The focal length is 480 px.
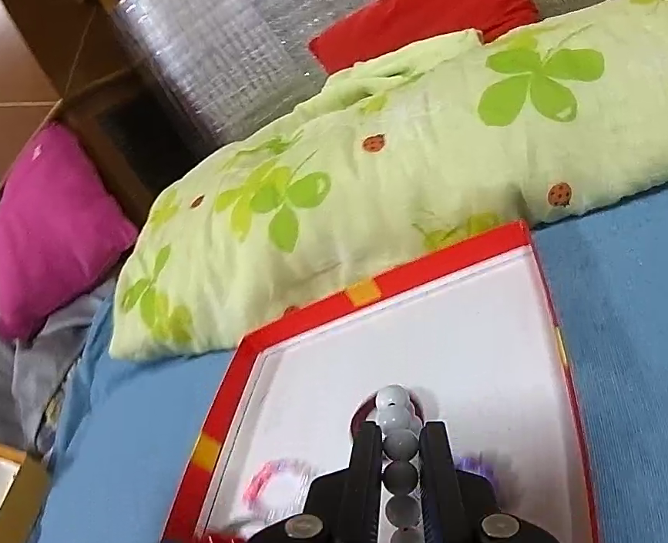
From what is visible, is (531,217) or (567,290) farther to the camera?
(531,217)

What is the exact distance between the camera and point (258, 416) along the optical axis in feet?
1.20

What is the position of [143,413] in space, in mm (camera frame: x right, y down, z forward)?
(-230, 163, 514)

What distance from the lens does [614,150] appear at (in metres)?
0.28

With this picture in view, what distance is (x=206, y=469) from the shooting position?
0.33 meters

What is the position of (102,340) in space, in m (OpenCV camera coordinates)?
(-0.381, 0.104, 0.701)

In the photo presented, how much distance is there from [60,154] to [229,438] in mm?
782

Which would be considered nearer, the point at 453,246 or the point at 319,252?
the point at 453,246

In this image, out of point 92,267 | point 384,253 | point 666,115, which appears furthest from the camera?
point 92,267

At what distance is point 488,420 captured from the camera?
236mm

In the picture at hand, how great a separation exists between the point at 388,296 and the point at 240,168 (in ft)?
0.83

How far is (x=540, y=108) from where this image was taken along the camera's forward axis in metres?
0.30

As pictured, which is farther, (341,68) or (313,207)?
(341,68)

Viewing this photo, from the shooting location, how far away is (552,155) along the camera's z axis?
11.74 inches

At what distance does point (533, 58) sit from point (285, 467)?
34.9cm

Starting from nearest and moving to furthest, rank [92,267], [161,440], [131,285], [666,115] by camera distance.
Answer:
[666,115] → [161,440] → [131,285] → [92,267]

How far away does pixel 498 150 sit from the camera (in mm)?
312

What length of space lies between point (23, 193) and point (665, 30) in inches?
42.13

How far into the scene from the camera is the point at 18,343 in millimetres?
757

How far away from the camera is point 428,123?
34.4 centimetres

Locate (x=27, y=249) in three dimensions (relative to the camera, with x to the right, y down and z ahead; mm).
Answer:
(-616, -57, 805)

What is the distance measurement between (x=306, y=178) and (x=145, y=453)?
0.32m

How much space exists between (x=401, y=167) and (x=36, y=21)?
1.03m
